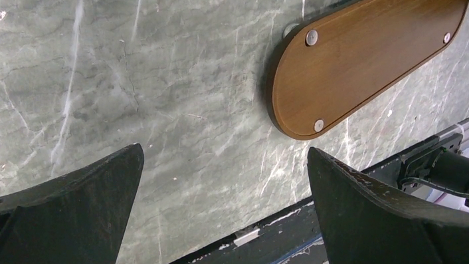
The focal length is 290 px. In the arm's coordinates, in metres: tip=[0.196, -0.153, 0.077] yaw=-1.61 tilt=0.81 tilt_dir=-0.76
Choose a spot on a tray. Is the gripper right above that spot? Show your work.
Tray: pixel (368, 50)
Where the gripper would land: (171, 118)
Gap right in the picture ≈ 0.181 m
Gap up in the picture ≈ 0.042 m
Picture right, in the arm's axes = (cos(yaw), sin(yaw)) = (cos(-1.61), sin(-1.61)) = (-0.039, -0.999)
Picture up, in the arm's axes = (-sin(yaw), cos(yaw)) = (0.999, -0.039)
Move = gap right × picture right + gap up × picture up = 0.181 × (-0.039, -0.999) + 0.042 × (0.999, -0.039) = (0.035, -0.182) m
Goal = tip + move = (0.196, -0.153) + (0.035, -0.182) = (0.231, -0.335) m
Distance to move = √(0.035² + (-0.182)²) = 0.185 m
Lined up (within 0.02 m)? 0.185 ≥ 0.02, so no
